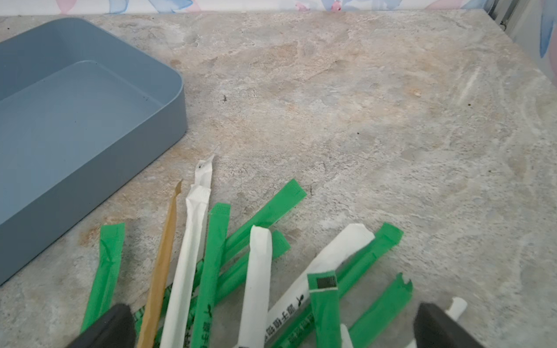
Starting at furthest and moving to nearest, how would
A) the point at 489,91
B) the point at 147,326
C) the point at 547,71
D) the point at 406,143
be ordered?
the point at 547,71, the point at 489,91, the point at 406,143, the point at 147,326

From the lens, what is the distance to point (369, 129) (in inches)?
9.73

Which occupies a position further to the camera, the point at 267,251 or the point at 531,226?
the point at 531,226

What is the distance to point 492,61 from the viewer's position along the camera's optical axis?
0.304 m

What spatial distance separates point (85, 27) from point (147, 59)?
4.03 inches

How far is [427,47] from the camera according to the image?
32.1cm

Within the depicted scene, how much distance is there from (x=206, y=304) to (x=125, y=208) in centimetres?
9.9

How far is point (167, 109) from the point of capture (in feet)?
0.687

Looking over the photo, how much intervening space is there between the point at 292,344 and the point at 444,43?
0.333 meters

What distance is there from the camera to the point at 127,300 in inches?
6.85

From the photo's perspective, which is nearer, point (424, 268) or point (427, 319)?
point (427, 319)

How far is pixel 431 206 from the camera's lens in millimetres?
202

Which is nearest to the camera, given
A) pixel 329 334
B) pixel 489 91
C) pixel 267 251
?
pixel 329 334

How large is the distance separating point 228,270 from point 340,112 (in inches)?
6.29

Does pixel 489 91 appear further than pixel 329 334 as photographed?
Yes

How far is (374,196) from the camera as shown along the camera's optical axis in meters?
0.208

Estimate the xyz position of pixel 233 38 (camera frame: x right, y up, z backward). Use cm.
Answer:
(-5.3, 14.9, -34.0)

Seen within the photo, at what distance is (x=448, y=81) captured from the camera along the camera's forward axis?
0.282 m

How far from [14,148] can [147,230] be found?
14.8 centimetres

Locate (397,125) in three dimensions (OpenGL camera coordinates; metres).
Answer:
(0.101, 0.039, -0.249)

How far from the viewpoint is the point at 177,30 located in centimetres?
35.6

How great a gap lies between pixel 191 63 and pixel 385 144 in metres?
0.215

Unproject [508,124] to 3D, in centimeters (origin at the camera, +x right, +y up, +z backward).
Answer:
(19.6, 4.0, -24.7)
